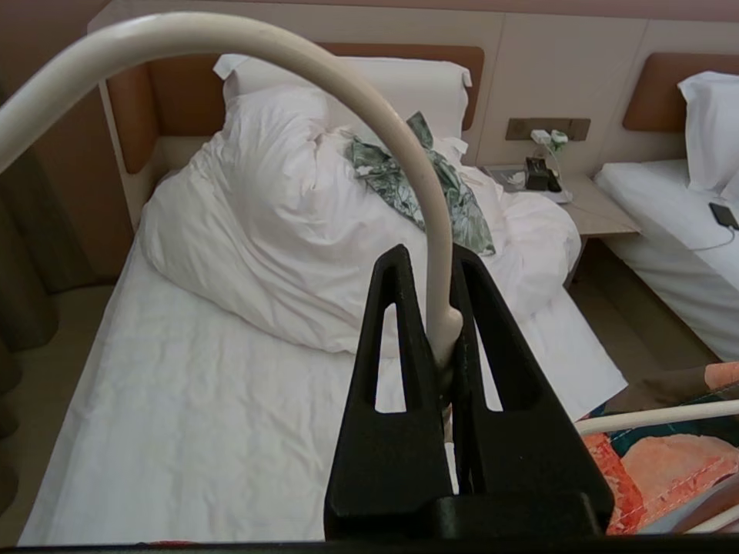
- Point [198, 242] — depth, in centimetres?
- 119.7 centimetres.
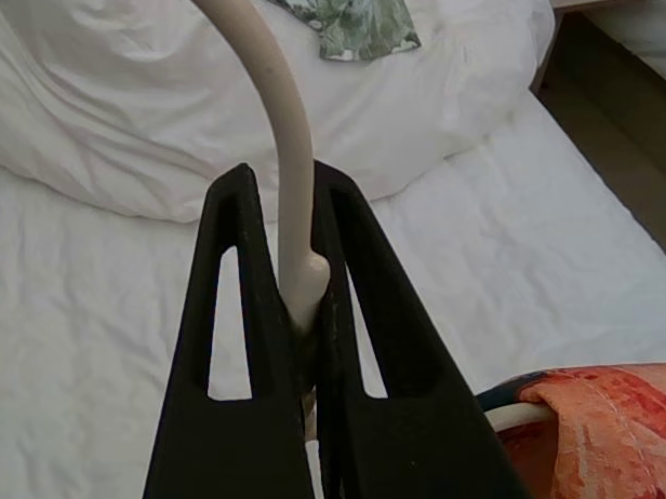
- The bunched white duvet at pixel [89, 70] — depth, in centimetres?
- 95.4 centimetres.
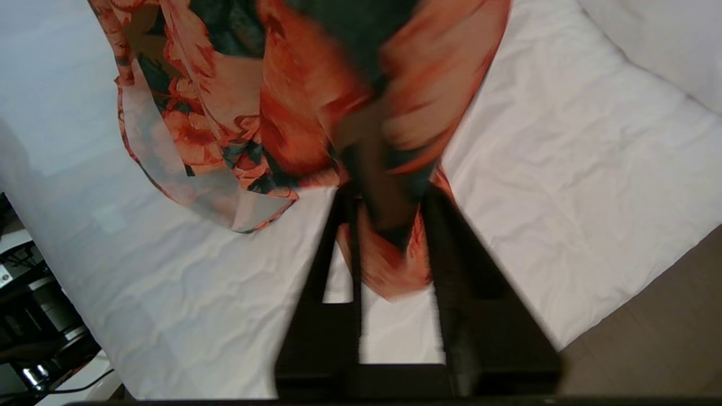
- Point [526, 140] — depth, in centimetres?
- 63.8 centimetres.
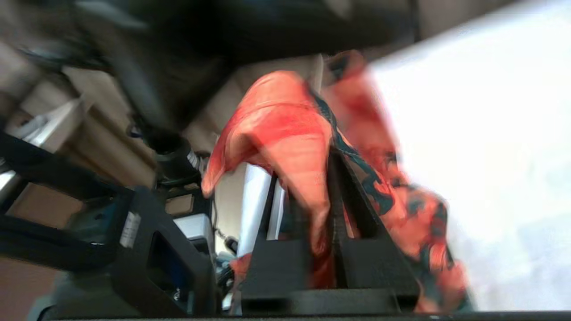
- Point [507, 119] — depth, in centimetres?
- 48.1 centimetres.
